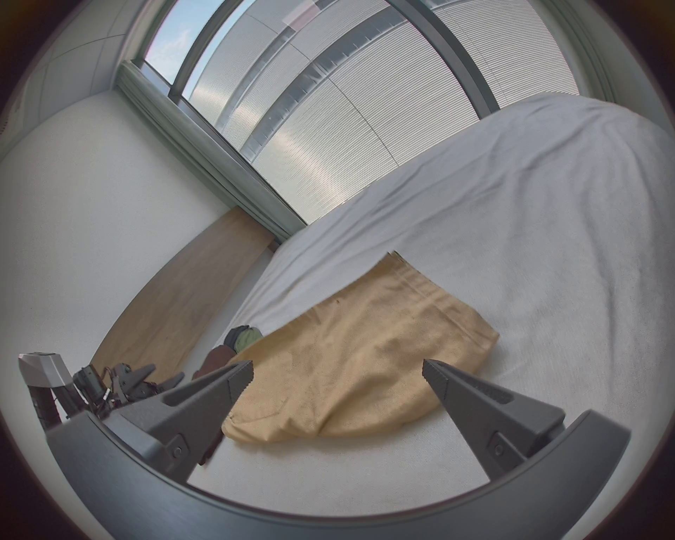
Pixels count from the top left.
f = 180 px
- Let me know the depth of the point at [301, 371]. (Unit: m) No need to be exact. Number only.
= 0.27
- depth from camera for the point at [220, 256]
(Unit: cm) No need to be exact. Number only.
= 102
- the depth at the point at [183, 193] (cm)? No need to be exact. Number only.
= 99
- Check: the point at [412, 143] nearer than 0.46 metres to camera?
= no
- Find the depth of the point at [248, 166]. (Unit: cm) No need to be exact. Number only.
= 112
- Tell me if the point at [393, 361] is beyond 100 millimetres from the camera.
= yes
